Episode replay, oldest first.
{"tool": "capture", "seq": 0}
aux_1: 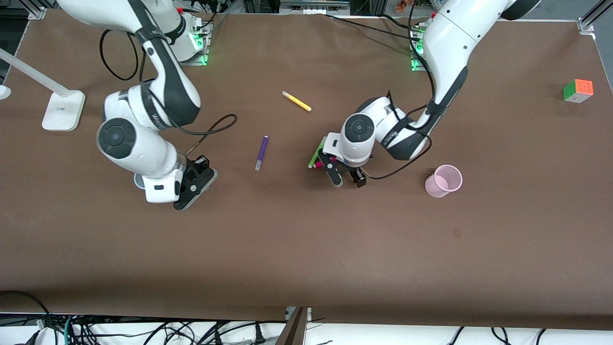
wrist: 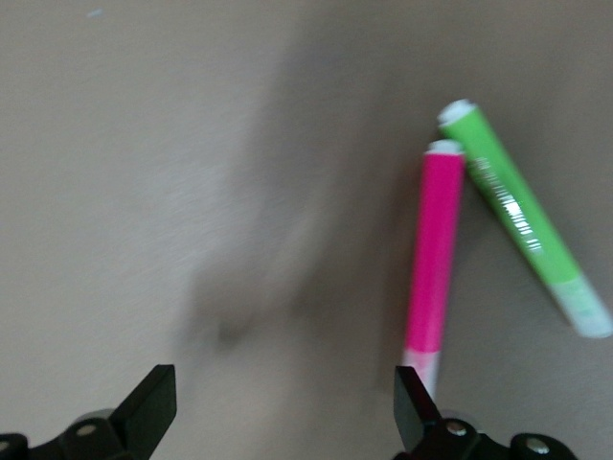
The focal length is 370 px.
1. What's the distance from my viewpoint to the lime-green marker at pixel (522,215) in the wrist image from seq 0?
16.4 cm.
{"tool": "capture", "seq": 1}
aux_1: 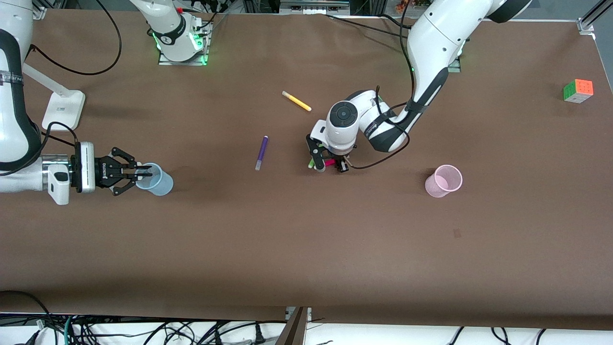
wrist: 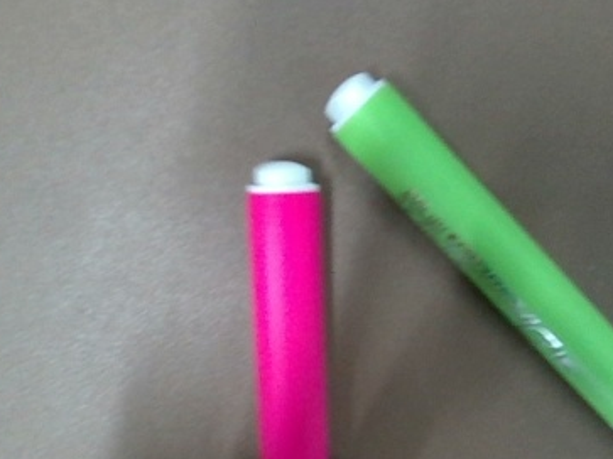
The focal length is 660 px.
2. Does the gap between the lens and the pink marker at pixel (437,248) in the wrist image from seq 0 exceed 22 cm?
No.
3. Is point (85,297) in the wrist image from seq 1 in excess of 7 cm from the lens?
Yes.
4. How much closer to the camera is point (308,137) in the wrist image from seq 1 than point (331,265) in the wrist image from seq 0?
3.2 cm.
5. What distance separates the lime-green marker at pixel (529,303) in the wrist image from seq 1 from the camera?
13.6 cm.
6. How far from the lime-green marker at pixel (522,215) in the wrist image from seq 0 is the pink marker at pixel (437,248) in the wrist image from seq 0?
4.0 cm.
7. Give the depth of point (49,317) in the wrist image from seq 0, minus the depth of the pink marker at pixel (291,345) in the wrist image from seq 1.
4.4 cm.
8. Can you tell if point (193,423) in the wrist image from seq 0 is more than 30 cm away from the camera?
No.
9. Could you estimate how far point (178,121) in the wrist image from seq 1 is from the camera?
14.5 cm.
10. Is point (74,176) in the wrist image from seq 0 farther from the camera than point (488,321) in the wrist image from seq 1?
Yes.
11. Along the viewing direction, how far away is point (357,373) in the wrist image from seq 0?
18.6 cm.
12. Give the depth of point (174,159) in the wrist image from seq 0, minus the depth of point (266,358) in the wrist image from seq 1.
3.1 cm.
